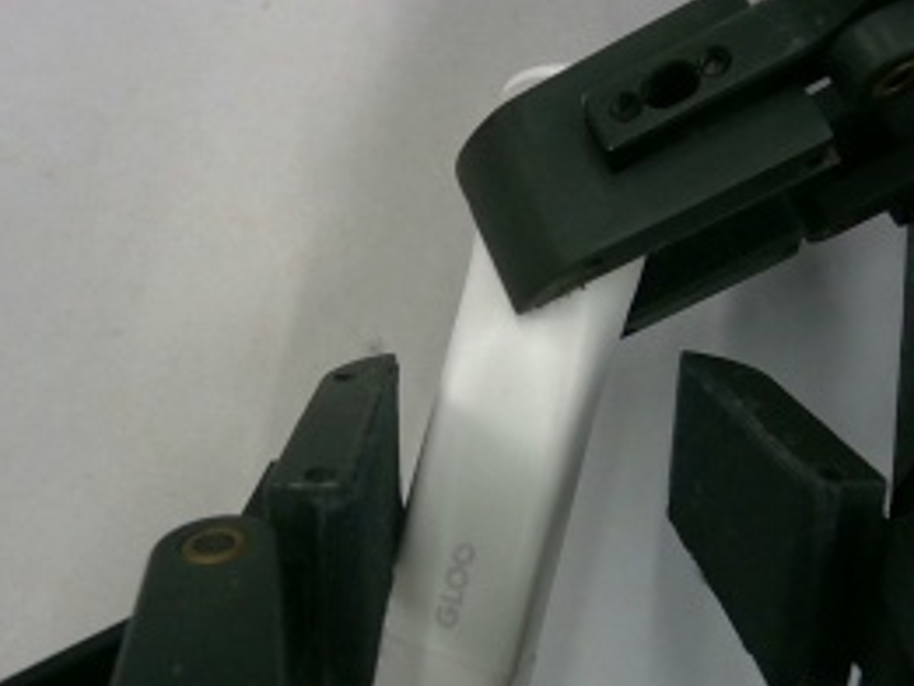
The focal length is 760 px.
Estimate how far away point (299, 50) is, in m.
0.169
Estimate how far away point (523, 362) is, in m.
0.096
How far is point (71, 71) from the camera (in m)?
0.162
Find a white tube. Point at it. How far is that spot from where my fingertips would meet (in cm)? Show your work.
Where the fingertips would meet: at (540, 411), depth ≈ 11.4 cm
White tube: at (523, 362), depth ≈ 9.6 cm
Ahead = object depth - fingertip depth = 9.6 - 11.4 = -1.8 cm
Right of the fingertips ≈ -0.4 cm
Down from the fingertips ≈ -0.7 cm
Total distance = √(ahead² + right² + down²) = √((-1.8)² + (-0.4)² + (-0.7)²) = 2.0 cm
